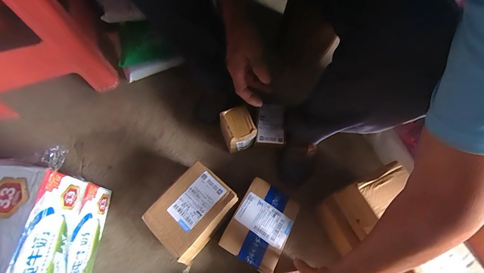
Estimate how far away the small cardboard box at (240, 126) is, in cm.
64.5
